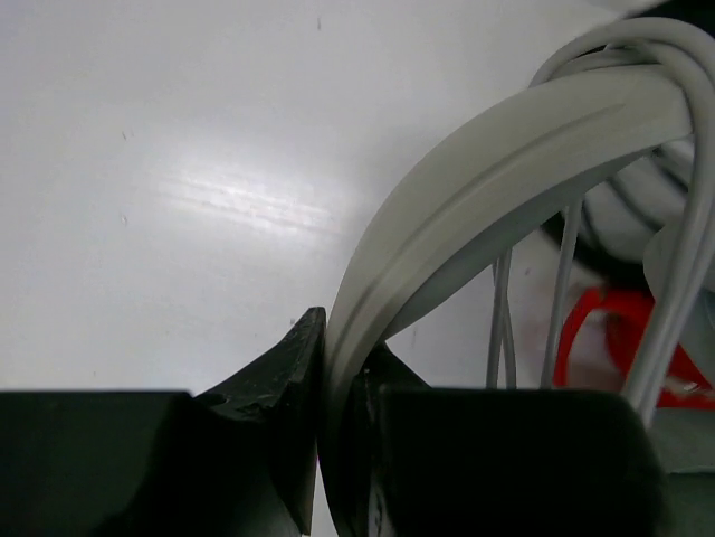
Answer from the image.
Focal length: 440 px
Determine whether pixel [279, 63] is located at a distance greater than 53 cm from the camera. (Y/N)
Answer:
N
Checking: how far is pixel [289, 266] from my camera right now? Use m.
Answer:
The depth is 0.30 m.
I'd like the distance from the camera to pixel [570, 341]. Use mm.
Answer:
272 mm.
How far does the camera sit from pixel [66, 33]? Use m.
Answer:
Roughly 0.29 m.
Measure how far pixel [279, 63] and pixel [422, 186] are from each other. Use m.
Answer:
Roughly 0.23 m.
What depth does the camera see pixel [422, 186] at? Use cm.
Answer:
Somewhere near 9 cm.
